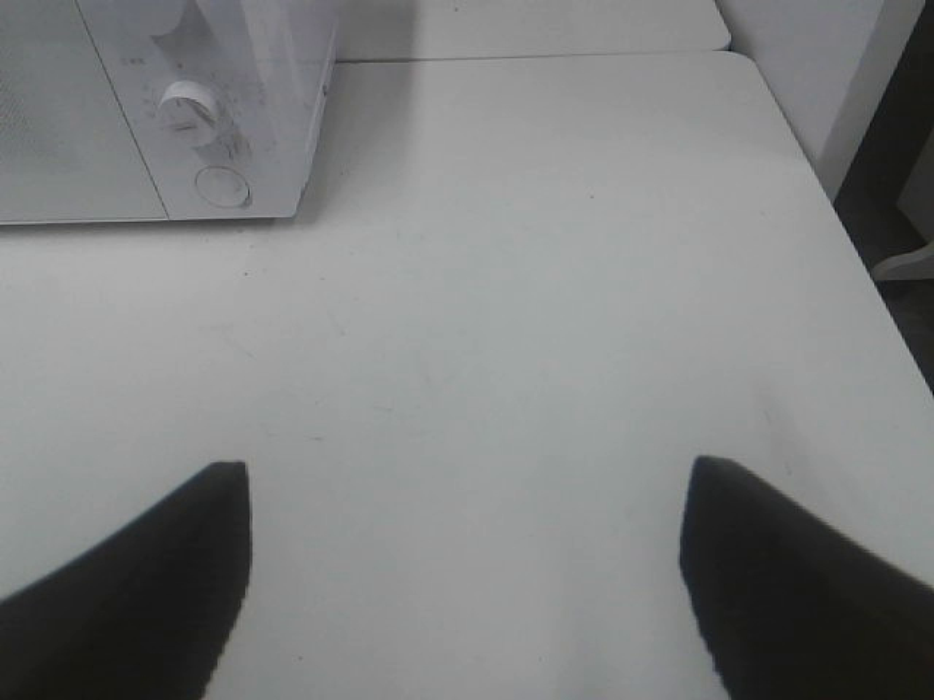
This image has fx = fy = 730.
Suppose the image is cut down the middle and the two halves trade places. Would the round button @ <222, 185> then sit in the left-hand half? Answer: No
Where would the microwave @ <151, 110> land, bottom or top, once the image is given a quarter-turn clockwise? Answer: Top
